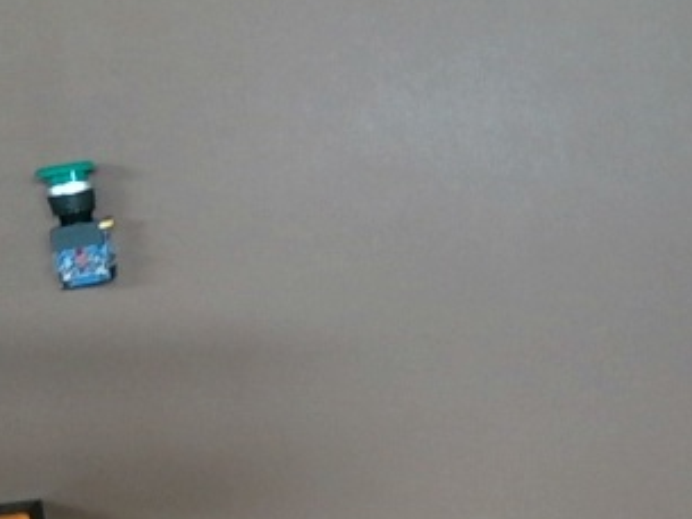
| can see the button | yes |
